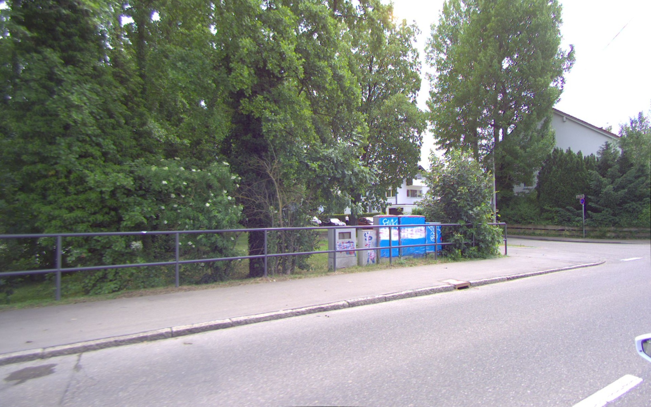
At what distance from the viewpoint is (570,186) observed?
77.4ft

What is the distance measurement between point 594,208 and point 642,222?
102 inches

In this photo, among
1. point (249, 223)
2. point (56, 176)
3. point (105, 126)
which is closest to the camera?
point (56, 176)

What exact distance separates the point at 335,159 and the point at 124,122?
5.10 meters

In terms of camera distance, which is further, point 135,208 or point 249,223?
point 249,223

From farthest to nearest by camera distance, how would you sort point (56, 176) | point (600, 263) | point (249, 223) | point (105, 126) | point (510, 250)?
point (510, 250) > point (600, 263) > point (249, 223) > point (105, 126) > point (56, 176)

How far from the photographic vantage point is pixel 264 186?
34.4 feet

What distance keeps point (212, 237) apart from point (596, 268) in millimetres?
10157

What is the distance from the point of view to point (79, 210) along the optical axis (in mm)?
6688

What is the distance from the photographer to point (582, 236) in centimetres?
2147

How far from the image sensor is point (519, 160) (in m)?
26.1

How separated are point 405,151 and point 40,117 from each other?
26590 mm

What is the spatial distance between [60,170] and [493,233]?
1264 cm

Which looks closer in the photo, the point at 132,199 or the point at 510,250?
the point at 132,199

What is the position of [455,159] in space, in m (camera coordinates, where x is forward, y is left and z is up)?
(12.16, -4.64, 1.63)

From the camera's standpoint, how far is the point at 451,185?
1194cm

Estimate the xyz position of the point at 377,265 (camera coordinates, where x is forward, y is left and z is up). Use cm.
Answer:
(944, -139, -162)

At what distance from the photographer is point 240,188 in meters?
9.70

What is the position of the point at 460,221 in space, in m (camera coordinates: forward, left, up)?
(11.69, -4.63, -0.53)

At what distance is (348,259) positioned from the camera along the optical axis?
9.66 m

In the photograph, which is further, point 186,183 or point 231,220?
point 231,220

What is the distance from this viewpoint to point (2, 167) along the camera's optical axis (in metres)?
11.1

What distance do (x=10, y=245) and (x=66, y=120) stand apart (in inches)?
342
